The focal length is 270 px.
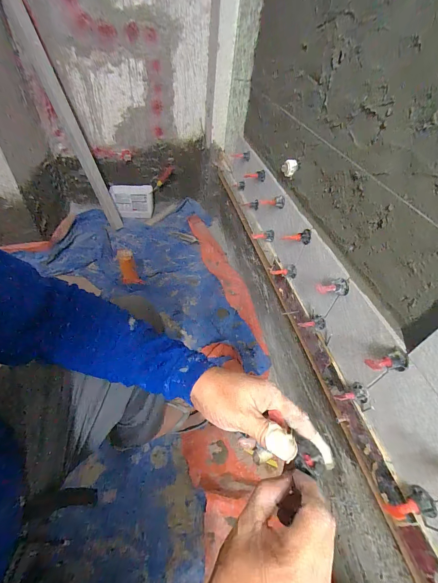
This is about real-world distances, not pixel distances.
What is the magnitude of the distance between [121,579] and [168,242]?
1154 mm

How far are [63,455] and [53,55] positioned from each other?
4.632ft

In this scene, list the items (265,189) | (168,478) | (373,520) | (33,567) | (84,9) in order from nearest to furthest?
(33,567), (373,520), (168,478), (265,189), (84,9)

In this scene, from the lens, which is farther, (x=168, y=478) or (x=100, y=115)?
(x=100, y=115)

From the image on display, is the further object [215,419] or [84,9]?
[84,9]

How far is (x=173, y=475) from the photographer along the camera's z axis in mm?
696

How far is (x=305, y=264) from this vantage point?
60.6cm

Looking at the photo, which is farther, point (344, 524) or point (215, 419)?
point (344, 524)

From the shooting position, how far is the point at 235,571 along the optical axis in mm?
210

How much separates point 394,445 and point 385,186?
1.248ft

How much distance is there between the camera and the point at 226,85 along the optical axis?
113.7cm

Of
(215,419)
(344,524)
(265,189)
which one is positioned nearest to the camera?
(215,419)

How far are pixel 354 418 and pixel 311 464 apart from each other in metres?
0.267

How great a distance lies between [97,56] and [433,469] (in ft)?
5.253

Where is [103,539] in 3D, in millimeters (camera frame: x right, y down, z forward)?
(-261, 559, 605)

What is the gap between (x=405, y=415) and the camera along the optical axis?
1.245ft

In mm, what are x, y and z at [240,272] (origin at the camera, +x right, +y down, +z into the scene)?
(91, -83, 1156)

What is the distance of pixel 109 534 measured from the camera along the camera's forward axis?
612 millimetres

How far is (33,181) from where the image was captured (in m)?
1.200

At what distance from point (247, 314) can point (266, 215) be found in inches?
16.46

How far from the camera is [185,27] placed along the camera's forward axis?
103.4 cm

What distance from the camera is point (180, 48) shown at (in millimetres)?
1028

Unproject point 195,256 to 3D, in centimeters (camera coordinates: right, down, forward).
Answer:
(-11.2, -16.7, 129.0)
